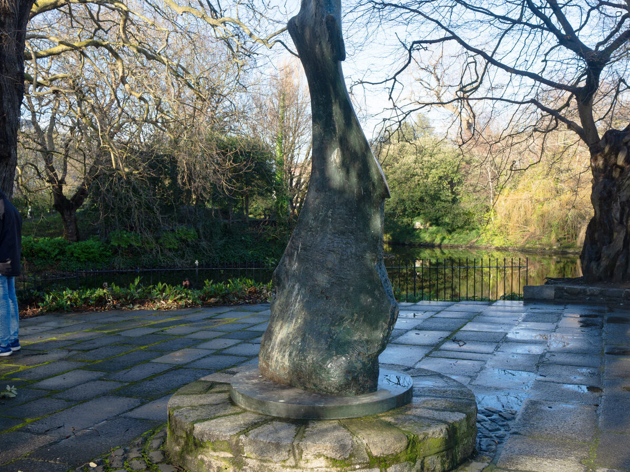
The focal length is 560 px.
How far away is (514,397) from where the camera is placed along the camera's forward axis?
459cm

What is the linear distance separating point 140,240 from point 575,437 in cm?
1734

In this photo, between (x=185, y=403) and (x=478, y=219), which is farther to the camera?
(x=478, y=219)

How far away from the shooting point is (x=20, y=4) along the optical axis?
876 centimetres

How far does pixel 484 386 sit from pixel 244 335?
3392 mm

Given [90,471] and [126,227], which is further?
[126,227]

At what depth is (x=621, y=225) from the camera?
422 inches

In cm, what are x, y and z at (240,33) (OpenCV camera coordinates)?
(-137, -375, 1038)

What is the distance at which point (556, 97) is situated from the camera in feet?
36.3

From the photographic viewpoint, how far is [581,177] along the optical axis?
73.4 feet

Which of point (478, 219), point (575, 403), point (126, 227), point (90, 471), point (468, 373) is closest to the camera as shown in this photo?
point (90, 471)

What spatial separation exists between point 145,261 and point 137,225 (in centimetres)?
200

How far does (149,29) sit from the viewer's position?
36.7 ft

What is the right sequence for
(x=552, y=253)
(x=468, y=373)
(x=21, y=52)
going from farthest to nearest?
(x=552, y=253) → (x=21, y=52) → (x=468, y=373)

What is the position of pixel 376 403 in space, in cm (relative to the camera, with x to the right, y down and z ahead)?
(38, 103, 342)

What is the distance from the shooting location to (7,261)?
612 cm

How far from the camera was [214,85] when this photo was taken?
10.1 m

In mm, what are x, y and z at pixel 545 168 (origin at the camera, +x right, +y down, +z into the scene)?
(9979, -2915, 23982)

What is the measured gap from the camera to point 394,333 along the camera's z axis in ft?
24.3

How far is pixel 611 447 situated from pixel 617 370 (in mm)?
2160

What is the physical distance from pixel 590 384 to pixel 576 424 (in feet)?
3.77

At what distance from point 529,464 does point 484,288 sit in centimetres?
1529

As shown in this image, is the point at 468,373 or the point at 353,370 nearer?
the point at 353,370
